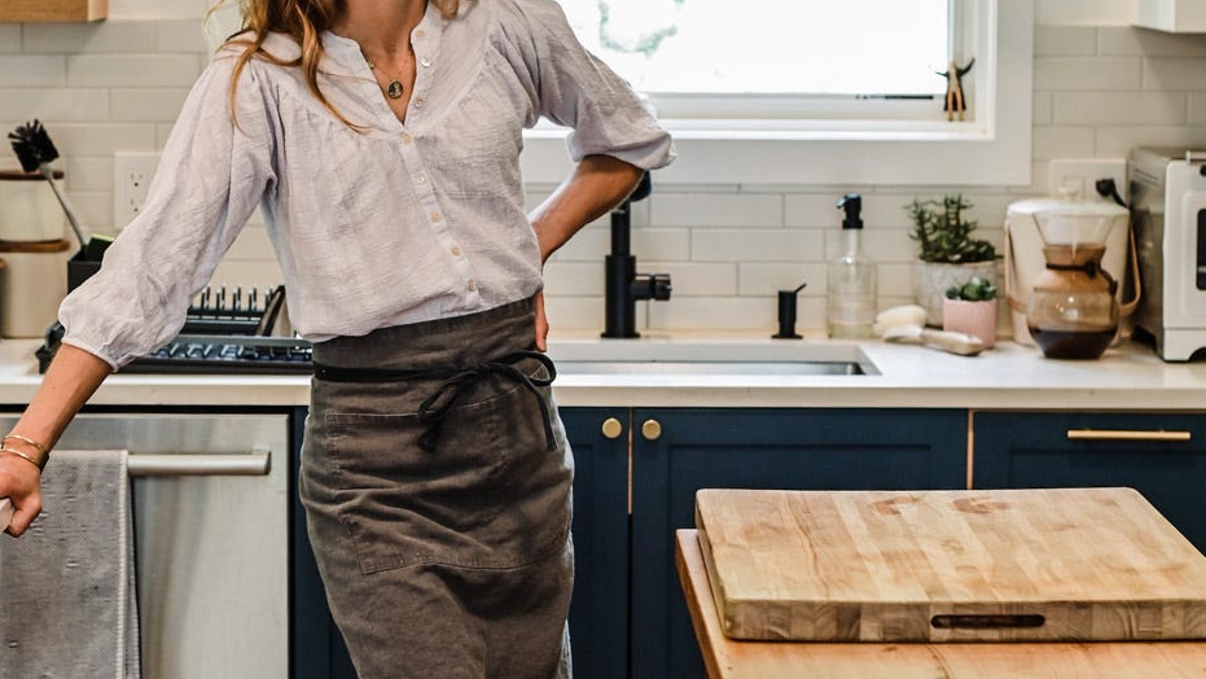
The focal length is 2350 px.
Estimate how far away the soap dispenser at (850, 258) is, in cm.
400.8
